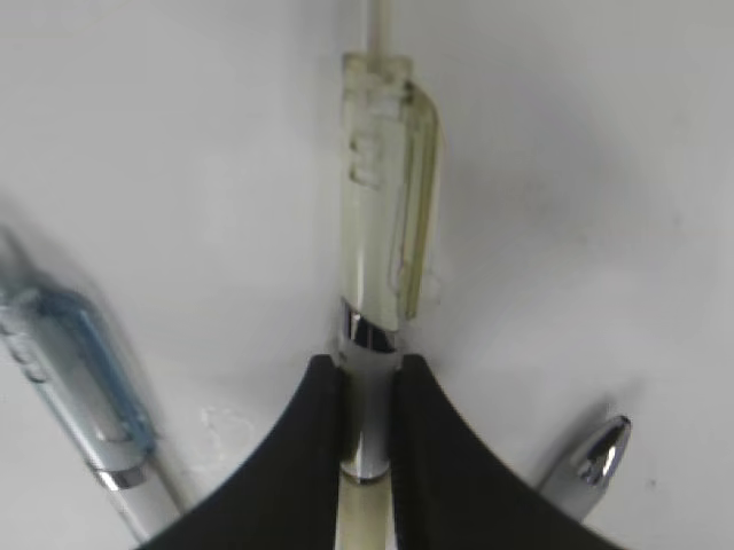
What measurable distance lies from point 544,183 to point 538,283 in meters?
0.022

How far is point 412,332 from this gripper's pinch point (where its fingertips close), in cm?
1.3

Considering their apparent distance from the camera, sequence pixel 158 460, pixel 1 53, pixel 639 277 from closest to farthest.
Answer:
pixel 1 53 < pixel 639 277 < pixel 158 460

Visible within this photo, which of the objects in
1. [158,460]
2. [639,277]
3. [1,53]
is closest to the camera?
[1,53]

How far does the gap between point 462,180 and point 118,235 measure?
2.66 inches

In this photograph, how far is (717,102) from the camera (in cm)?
9.8

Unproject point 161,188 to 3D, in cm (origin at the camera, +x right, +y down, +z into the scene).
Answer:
(-3.9, -1.2, 10.6)

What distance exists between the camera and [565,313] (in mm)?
119

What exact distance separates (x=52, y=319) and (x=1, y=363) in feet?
0.079

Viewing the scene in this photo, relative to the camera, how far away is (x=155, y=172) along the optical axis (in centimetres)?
10.5

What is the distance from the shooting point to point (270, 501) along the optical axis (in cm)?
6.8

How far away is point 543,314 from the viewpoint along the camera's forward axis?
0.119 m

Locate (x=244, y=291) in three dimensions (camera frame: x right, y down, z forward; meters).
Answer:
(-0.026, 0.008, 0.117)

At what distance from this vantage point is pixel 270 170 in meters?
0.104

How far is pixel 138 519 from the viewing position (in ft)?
0.439

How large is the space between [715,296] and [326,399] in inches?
3.26

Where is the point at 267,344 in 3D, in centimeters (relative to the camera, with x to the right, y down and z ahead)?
(-2.2, 2.0, 12.3)

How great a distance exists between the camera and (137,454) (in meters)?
0.130

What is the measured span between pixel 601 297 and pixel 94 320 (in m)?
0.106

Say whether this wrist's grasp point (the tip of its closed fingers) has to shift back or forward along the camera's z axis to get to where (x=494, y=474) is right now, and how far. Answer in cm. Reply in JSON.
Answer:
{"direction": "back", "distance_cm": 4.7}

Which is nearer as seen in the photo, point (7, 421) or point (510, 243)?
point (510, 243)

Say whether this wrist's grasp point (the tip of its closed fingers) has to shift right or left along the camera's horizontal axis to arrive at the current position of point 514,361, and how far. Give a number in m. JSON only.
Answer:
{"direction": "right", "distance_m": 0.033}

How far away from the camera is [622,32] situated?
93 mm

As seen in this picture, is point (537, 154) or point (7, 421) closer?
point (537, 154)

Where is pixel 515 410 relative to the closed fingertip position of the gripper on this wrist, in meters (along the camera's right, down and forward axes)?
(0.035, 0.011, 0.011)

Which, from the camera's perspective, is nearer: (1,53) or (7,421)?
(1,53)

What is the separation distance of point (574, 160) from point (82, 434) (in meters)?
0.116
